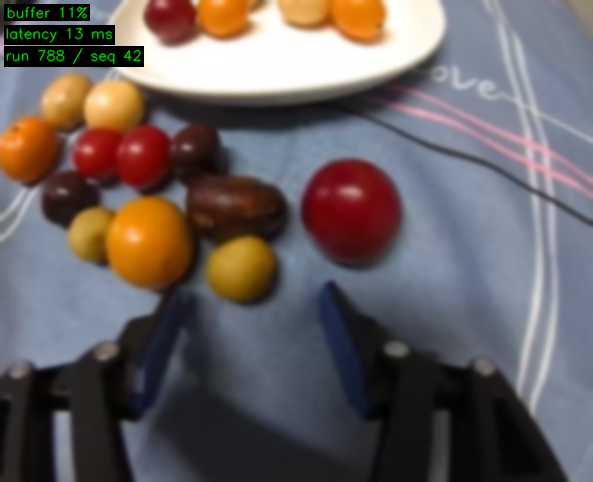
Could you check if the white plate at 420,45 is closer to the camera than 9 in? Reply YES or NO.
YES.
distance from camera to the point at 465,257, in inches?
5.1
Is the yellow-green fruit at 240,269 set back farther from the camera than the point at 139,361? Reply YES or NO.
YES.
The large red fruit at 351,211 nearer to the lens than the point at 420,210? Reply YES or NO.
YES.
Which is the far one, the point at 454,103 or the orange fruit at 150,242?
point at 454,103
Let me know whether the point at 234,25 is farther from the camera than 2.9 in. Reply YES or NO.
YES.
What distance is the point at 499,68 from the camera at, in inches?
6.7
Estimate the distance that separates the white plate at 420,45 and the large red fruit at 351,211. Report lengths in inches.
5.1
